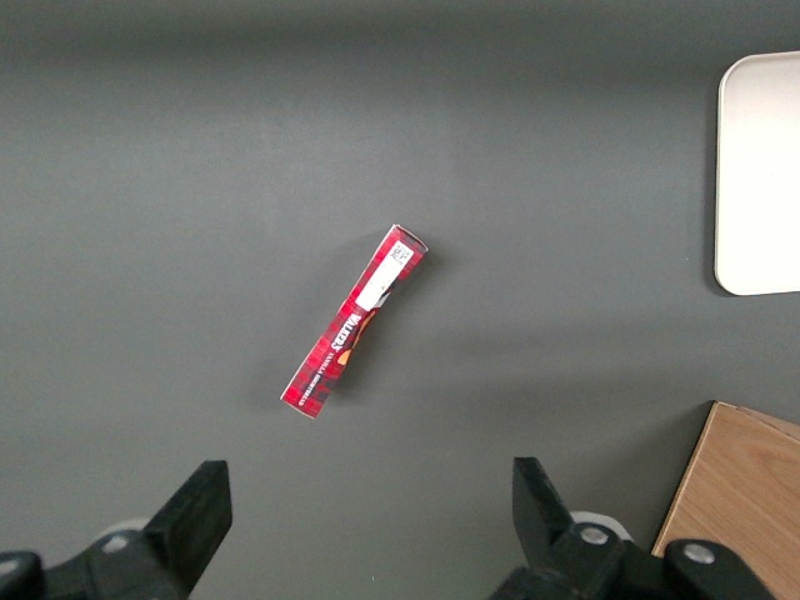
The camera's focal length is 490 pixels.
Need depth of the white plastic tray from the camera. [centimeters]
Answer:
55.2 cm.
